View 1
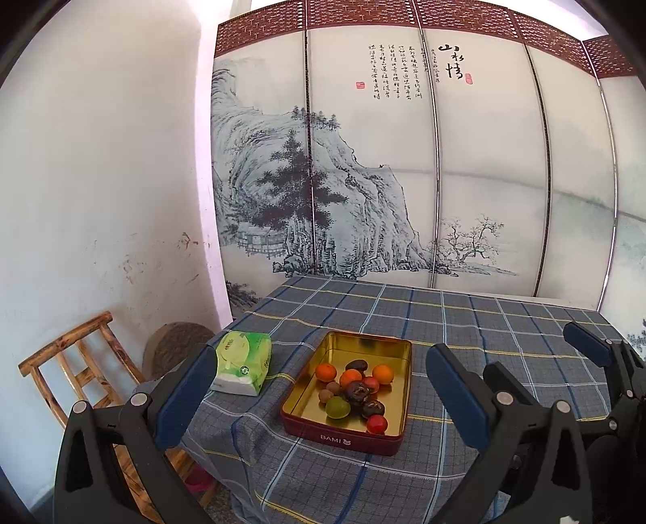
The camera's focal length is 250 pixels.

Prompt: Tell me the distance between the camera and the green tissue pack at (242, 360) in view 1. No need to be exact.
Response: 41 centimetres

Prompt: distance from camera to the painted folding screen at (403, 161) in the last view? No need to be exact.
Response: 83 centimetres

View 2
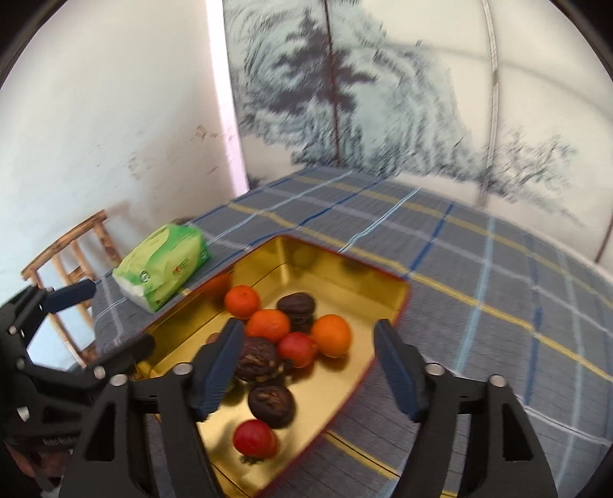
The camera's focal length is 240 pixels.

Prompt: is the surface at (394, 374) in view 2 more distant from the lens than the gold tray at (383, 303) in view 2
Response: no

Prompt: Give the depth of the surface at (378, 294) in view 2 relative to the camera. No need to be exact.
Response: 25 centimetres

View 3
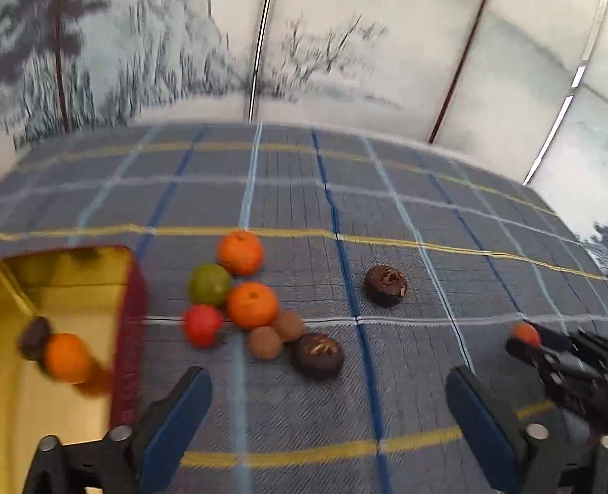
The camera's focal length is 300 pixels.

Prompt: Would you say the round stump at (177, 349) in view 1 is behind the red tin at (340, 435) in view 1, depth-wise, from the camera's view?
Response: yes

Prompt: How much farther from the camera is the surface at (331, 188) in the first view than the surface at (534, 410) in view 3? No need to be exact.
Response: 74 centimetres

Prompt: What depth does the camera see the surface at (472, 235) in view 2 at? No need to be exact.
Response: 37 centimetres

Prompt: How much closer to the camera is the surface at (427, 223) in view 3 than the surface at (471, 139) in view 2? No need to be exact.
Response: 9 centimetres

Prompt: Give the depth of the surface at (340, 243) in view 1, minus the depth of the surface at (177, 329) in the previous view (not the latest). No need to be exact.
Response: 79 centimetres

